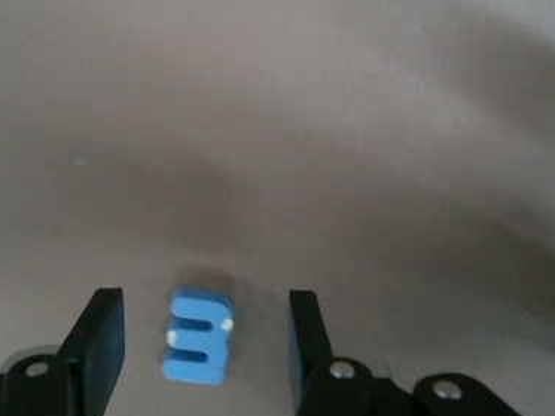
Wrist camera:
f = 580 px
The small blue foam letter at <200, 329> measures 2.3 centimeters across.
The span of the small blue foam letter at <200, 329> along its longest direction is 3.7 centimeters.
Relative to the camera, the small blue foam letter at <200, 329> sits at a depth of 21.7 centimeters.
